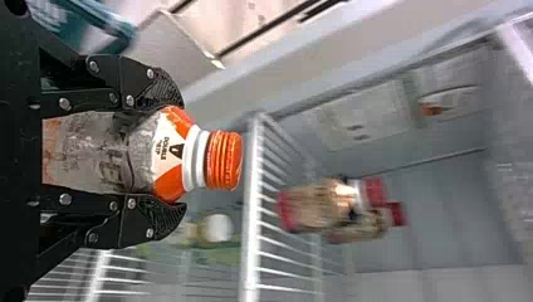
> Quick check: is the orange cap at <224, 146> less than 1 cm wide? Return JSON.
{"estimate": false}
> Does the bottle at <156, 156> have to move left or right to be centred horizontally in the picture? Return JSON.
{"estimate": "right"}
